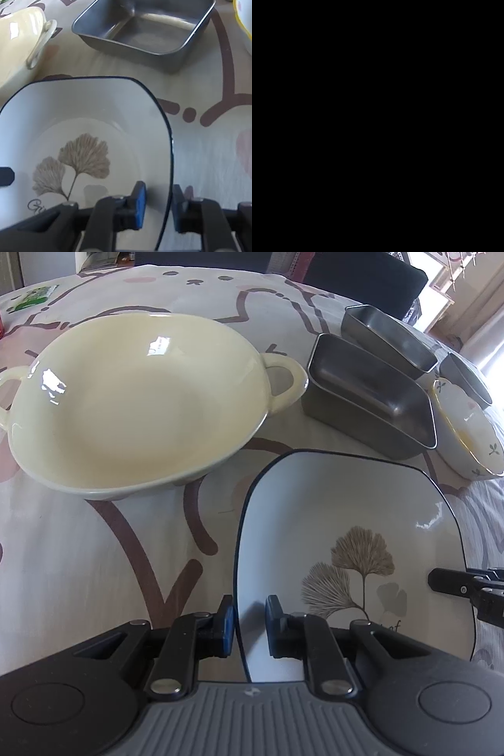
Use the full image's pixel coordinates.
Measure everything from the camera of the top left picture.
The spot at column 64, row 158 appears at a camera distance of 21.1cm.
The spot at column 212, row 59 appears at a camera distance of 21.5cm.
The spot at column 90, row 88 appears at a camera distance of 19.2cm.
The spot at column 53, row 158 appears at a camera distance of 21.5cm.
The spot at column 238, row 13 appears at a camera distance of 17.8cm.
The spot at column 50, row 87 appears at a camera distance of 21.4cm.
